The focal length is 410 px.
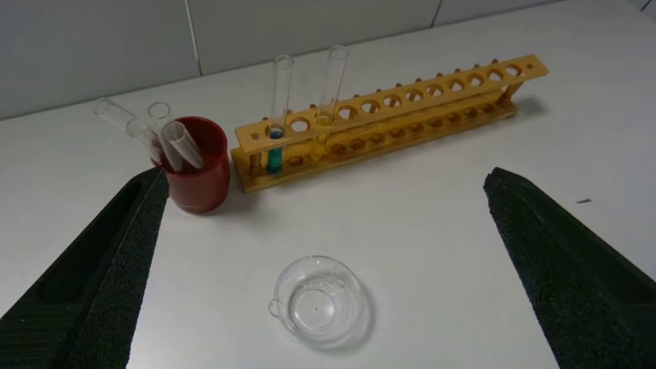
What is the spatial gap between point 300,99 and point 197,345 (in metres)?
0.361

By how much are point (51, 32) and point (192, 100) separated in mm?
189

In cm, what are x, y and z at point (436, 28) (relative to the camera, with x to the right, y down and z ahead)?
(18.5, -26.9, 72.7)

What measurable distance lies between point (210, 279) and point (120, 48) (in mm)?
329

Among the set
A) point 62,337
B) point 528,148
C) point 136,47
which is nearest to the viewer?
point 62,337

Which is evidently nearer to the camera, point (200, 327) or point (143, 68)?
point (200, 327)

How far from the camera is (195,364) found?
1.305 feet

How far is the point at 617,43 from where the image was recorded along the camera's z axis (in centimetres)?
75.3

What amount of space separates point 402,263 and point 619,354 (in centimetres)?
41.3

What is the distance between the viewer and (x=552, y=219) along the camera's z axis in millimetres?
100

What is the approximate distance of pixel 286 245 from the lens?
477 mm

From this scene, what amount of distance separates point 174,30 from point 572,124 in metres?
0.583

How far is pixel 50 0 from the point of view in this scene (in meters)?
0.439

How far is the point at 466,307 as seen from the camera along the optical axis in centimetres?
46.3

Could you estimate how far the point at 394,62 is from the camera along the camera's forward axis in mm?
666

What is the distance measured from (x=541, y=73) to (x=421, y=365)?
0.407 m

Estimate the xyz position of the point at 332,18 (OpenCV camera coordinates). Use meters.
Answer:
(0.006, -0.250, 0.626)

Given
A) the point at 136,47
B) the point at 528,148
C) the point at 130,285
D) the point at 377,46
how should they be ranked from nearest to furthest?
the point at 130,285 < the point at 136,47 < the point at 528,148 < the point at 377,46

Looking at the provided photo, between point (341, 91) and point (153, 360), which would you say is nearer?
point (153, 360)

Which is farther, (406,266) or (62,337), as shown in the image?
(406,266)

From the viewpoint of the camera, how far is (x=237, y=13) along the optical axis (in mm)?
552

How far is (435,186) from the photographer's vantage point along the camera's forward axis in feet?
1.790

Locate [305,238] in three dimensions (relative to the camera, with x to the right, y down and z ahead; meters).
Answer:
(-0.028, 0.065, 0.485)
